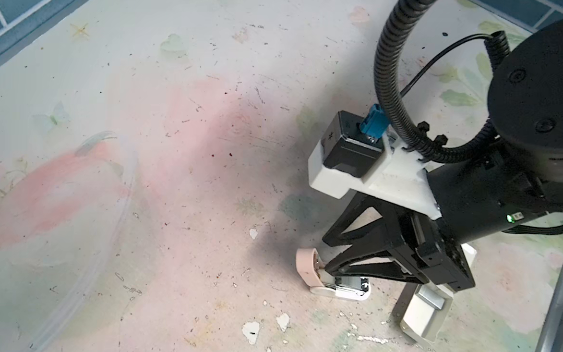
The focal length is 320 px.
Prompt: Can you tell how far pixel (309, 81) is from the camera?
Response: 49.1 cm

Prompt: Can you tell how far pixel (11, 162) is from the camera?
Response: 32.9 cm

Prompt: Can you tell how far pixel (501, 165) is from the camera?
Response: 22.7 cm

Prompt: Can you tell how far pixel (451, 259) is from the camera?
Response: 25.1 cm

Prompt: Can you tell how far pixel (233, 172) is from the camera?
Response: 39.5 cm

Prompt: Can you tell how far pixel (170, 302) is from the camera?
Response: 30.8 cm

